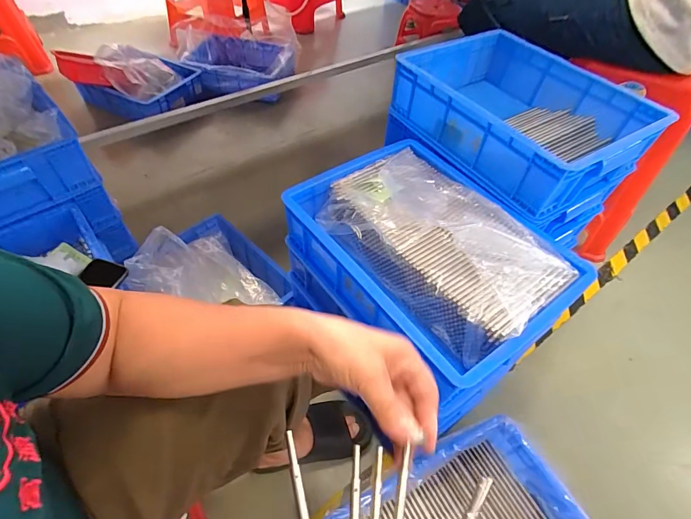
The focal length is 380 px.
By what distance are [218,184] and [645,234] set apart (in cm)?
138.7

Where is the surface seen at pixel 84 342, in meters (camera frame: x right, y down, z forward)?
(-0.201, 0.064, 0.280)

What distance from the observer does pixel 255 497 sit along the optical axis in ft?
2.259

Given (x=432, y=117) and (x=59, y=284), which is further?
(x=432, y=117)

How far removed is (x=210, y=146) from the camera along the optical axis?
1.441 meters

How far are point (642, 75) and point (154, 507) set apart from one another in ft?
3.903

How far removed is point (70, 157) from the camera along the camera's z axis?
2.209 ft

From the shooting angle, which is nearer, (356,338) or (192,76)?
(356,338)

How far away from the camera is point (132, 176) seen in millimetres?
1257

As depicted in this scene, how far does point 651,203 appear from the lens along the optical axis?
4.126ft

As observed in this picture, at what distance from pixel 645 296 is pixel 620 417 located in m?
0.368

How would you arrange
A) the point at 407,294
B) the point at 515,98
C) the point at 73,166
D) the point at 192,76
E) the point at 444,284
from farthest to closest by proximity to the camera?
the point at 192,76, the point at 515,98, the point at 73,166, the point at 407,294, the point at 444,284

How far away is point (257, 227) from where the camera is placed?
1130 mm

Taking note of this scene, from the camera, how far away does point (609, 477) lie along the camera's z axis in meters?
0.781

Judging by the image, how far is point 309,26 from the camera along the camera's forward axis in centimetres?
199.0

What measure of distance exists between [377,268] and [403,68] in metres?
0.414

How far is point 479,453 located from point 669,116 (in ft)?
2.238

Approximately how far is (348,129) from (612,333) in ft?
3.553

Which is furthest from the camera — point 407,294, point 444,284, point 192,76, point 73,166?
point 192,76

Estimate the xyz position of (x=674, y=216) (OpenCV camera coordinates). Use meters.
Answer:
(1.090, -0.141, 1.293)

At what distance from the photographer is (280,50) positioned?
5.361 ft

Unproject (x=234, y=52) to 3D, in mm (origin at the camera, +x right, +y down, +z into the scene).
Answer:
(-476, -884, 1619)

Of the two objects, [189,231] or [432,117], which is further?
[189,231]
